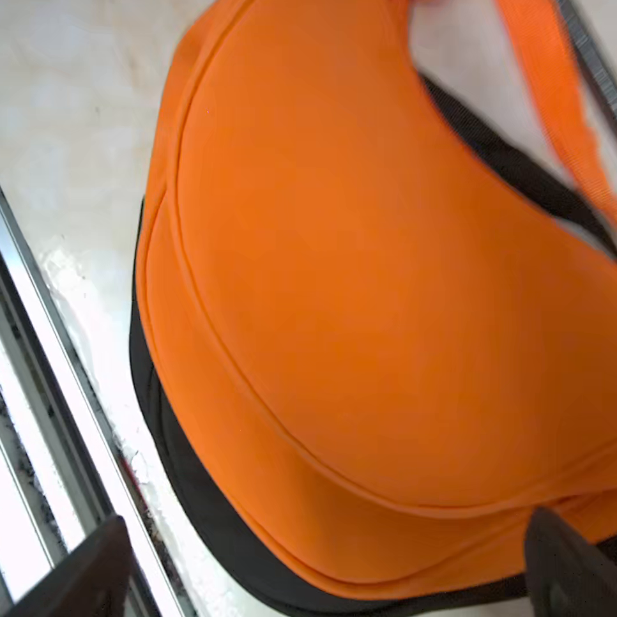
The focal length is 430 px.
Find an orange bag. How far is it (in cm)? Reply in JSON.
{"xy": [420, 371], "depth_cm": 18.2}
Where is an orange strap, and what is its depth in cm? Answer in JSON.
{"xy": [531, 38], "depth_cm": 24.5}
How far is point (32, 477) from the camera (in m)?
0.21
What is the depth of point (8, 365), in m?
0.21
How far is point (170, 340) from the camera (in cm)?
17.9
